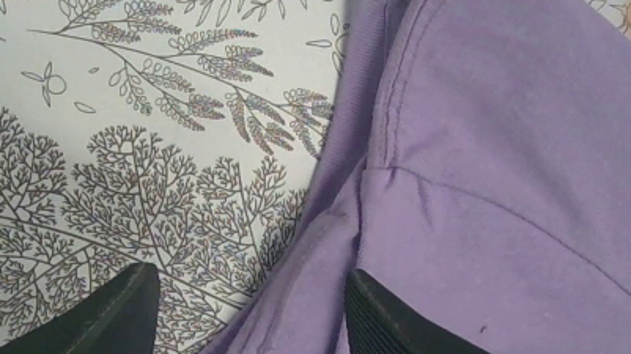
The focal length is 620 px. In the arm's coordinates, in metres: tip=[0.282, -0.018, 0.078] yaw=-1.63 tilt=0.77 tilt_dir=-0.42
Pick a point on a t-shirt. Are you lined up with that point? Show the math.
T-shirt: at (518, 177)
Going straight down, the gripper lands at: (188, 230)
Error right in the image ≈ 0.132 m
Error up in the image ≈ 0.014 m
Image right, in the arm's axes = (cos(yaw), sin(yaw)) = (cos(-1.63), sin(-1.63)) = (-0.059, -0.998)
Image up, in the arm's axes = (-sin(yaw), cos(yaw)) = (0.998, -0.059)
Move = error right × image right + error up × image up = 0.132 × (-0.059, -0.998) + 0.014 × (0.998, -0.059) = (0.006, -0.133) m
Target = tip + move = (0.282, -0.018) + (0.006, -0.133) = (0.288, -0.151) m
Distance to move = √(0.006² + (-0.133)²) = 0.133 m
Lined up (within 0.02 m)? 0.133 ≥ 0.02, so no
